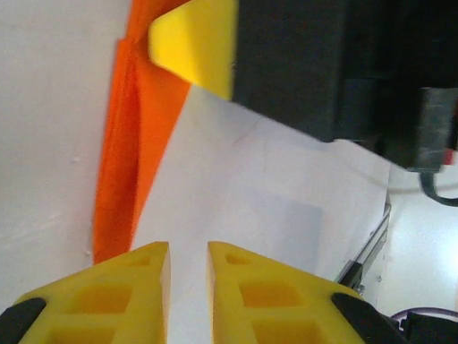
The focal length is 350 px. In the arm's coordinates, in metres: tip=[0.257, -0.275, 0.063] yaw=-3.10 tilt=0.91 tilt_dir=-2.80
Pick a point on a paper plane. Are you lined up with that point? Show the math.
Paper plane: pixel (141, 120)
Where the gripper would land if it went straight down: (81, 211)
Error right in the image: about 0.027 m
Error up in the image: about 0.029 m
Image right, in the arm's axes = (cos(yaw), sin(yaw)) = (cos(-3.10), sin(-3.10)) = (-0.999, -0.042)
Image up, in the arm's axes = (-sin(yaw), cos(yaw)) = (0.042, -0.999)
Move = error right * image right + error up * image up = 0.027 * (-0.999, -0.042) + 0.029 * (0.042, -0.999) = (-0.026, -0.030) m
Target = tip + move = (0.257, -0.275) + (-0.026, -0.030) = (0.231, -0.305) m
Length of the move = sqrt((-0.026)^2 + (-0.030)^2) = 0.040 m
Lined up (within 0.02 m)? 0.040 >= 0.02, so no
